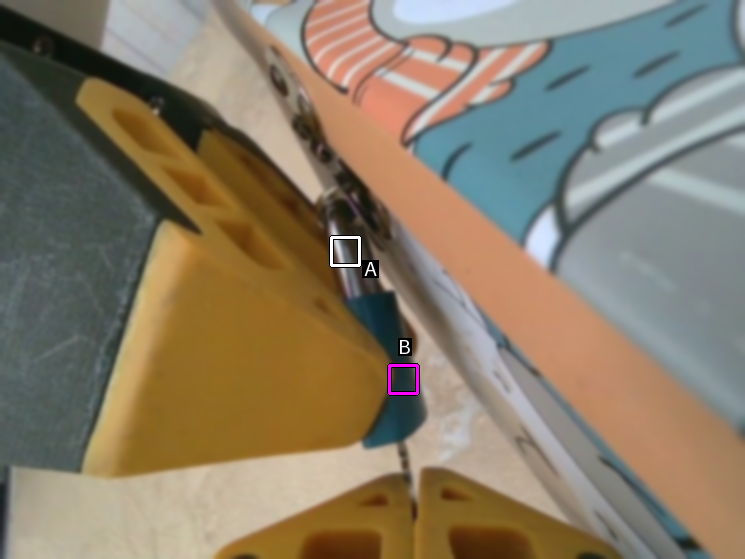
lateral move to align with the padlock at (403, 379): 0.3 cm to the left
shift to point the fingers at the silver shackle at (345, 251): 1.4 cm to the left, then 3.9 cm up
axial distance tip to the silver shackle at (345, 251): 2.2 cm
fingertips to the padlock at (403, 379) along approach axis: 0.6 cm
